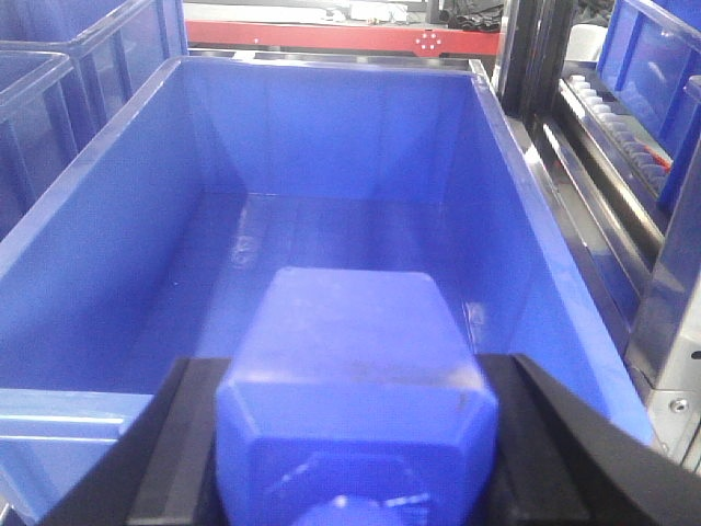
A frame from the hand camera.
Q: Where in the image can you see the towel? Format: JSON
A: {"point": null}
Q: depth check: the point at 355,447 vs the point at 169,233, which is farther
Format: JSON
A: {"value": "point at 169,233"}
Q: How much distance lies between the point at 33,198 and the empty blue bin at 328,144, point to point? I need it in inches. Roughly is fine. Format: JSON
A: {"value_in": 13}
